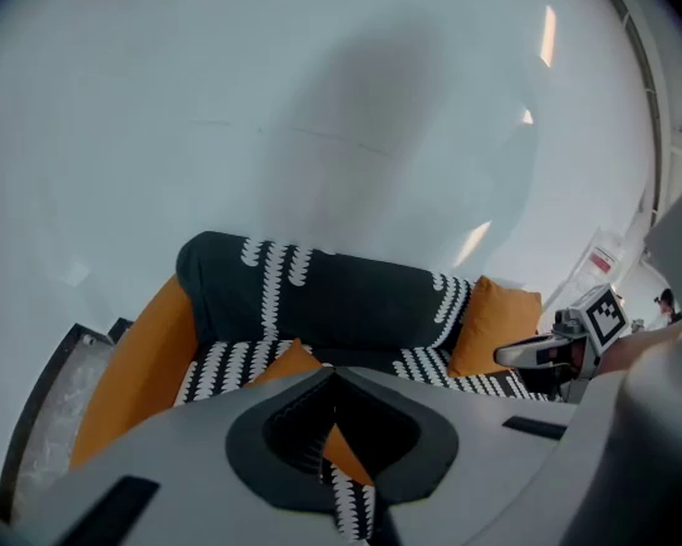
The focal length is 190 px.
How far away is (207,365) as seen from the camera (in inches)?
16.59

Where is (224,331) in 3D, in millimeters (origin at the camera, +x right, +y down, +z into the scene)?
(-343, 175, 488)

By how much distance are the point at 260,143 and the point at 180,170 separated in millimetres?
219

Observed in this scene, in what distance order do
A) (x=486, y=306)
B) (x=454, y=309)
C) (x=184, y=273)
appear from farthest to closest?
(x=454, y=309) > (x=486, y=306) > (x=184, y=273)

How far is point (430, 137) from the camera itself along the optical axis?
39.0 centimetres

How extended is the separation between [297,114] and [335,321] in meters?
0.55

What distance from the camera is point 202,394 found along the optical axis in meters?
0.35

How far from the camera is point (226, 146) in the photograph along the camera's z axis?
1.129 ft

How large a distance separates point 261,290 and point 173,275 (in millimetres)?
267

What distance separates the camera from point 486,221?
21.56 inches

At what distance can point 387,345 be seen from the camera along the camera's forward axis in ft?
2.15

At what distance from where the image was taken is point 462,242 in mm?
587

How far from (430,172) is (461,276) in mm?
431

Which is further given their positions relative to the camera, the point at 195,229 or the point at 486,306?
the point at 486,306

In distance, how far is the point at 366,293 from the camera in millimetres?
553

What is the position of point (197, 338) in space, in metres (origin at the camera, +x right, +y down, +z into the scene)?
(-0.415, 0.192, 0.452)

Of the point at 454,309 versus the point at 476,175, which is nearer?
the point at 476,175

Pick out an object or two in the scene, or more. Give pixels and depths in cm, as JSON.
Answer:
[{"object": "flat cushion", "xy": [292, 360], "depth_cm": 42.8}]
